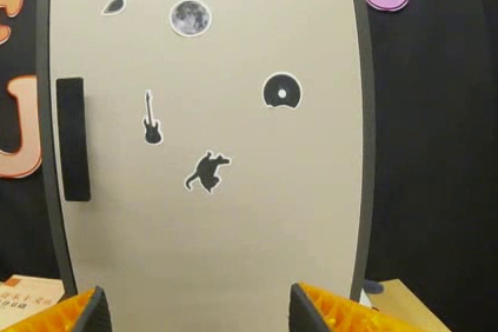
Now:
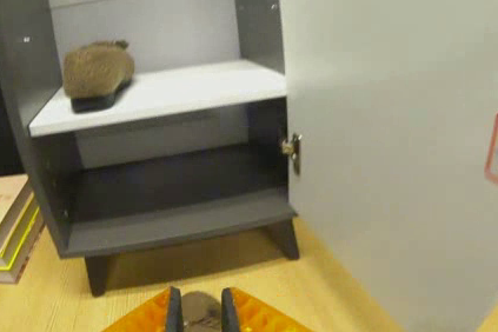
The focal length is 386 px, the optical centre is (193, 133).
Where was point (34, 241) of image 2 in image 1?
hidden
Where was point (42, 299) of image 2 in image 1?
out of view
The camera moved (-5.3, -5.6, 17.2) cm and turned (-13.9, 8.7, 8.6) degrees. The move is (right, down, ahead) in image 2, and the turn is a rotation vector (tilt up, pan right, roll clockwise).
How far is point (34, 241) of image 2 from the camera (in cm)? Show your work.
In image 1: hidden, so can't triangulate
Depth by eye ≈ 59.0 cm
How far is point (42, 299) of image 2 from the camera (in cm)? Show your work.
In image 1: out of view, so can't triangulate
Depth by eye ≈ 46.1 cm
